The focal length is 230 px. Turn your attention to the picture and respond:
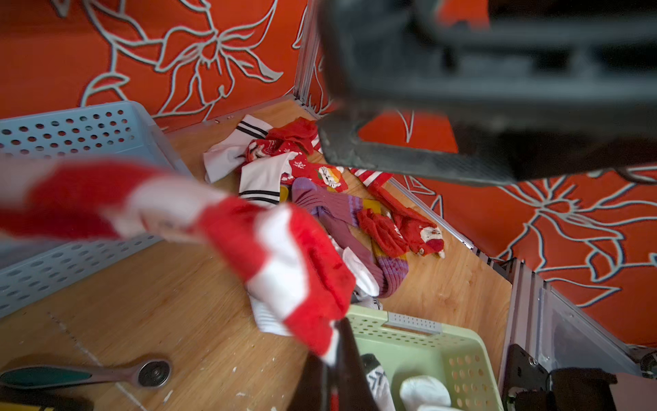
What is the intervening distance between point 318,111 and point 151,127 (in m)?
0.48

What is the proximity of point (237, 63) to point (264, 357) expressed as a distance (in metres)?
0.54

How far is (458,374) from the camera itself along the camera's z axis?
32.8cm

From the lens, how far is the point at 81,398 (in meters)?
0.23

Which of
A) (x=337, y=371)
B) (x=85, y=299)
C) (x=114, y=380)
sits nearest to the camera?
(x=337, y=371)

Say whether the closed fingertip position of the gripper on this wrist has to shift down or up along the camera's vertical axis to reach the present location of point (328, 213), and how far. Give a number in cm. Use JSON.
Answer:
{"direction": "up", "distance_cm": 2.4}

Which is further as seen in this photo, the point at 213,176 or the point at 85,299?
the point at 213,176

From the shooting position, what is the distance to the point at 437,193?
2.013 feet

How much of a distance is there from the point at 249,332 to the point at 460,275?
413mm

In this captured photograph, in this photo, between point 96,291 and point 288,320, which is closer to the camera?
point 288,320

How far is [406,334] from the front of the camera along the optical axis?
320 millimetres

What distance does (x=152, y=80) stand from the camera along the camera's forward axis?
408 millimetres

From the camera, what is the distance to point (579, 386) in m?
0.28

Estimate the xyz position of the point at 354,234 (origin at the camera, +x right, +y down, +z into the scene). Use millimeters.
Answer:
(44, 66, 456)

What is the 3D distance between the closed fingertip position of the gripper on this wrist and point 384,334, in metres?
0.27

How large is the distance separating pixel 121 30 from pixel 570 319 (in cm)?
96.7

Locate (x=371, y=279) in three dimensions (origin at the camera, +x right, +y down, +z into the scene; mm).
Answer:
(55, 108, 328)

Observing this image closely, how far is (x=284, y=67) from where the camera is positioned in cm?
63.4

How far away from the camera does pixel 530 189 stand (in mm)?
481

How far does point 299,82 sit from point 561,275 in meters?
0.81

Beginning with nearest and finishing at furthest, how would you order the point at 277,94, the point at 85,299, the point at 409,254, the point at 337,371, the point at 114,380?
the point at 337,371, the point at 114,380, the point at 85,299, the point at 409,254, the point at 277,94

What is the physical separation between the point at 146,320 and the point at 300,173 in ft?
0.99

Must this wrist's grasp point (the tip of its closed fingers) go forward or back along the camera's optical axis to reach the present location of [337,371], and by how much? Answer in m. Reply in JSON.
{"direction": "back", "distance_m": 0.025}

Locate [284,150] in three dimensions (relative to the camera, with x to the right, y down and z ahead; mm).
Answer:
(-99, -94, 476)

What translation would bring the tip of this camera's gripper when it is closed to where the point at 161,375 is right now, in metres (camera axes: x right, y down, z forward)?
(-0.186, 0.130, 0.155)

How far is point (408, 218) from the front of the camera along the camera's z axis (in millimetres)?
494

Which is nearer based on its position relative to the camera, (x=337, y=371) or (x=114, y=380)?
(x=337, y=371)
